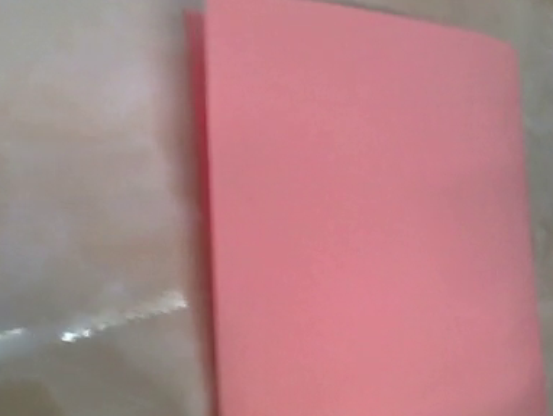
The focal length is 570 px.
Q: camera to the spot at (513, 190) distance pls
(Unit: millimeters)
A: 164 millimeters
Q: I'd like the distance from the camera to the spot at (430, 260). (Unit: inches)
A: 5.4 inches
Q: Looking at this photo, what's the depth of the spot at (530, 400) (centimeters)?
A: 15.3 centimeters
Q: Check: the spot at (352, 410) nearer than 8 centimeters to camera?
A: no
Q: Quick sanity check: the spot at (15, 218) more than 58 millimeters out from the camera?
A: yes
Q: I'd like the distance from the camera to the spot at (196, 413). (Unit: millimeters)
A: 95 millimeters
